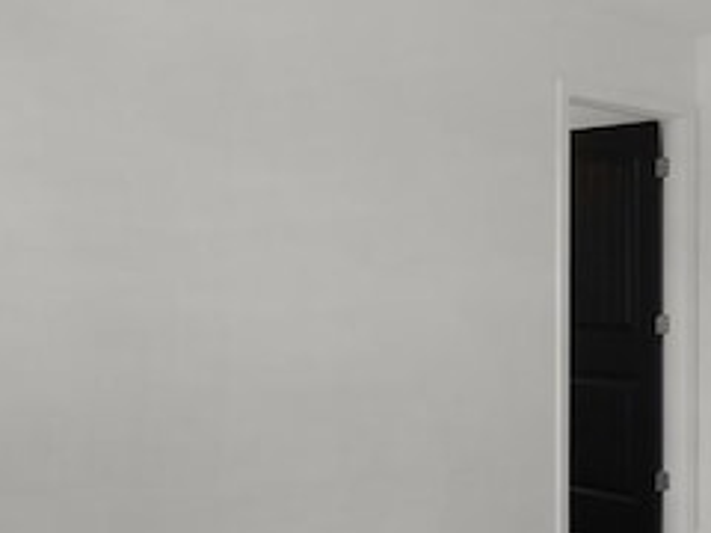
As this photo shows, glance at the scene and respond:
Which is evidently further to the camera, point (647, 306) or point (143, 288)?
point (647, 306)

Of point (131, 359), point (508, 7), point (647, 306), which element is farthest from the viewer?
point (647, 306)

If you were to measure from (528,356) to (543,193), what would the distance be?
0.67 meters

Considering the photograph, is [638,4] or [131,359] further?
[638,4]

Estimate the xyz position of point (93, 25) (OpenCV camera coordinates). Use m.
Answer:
(-0.70, -0.67, 2.78)

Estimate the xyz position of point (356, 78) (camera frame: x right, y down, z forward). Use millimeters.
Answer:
(24, -649, 3246)

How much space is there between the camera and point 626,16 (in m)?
3.96

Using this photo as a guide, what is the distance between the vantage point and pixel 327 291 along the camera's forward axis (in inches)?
125

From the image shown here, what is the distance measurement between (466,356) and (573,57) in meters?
1.36

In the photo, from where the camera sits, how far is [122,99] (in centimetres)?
283

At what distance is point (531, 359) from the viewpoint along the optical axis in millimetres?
3689

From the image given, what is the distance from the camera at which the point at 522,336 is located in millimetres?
3662

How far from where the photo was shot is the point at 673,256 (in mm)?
4276

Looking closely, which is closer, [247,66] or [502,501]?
[247,66]

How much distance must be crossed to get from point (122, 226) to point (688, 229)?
264 centimetres

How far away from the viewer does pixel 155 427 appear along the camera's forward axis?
113 inches

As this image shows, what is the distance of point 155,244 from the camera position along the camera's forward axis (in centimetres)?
288

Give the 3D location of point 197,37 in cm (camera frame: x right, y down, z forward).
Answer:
(-45, -69, 294)

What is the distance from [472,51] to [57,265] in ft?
5.51

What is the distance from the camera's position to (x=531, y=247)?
3.69 metres

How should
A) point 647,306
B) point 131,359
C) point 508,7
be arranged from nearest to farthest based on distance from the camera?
point 131,359, point 508,7, point 647,306

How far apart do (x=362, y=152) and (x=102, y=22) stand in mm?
905

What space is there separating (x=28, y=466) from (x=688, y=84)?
3.22 meters
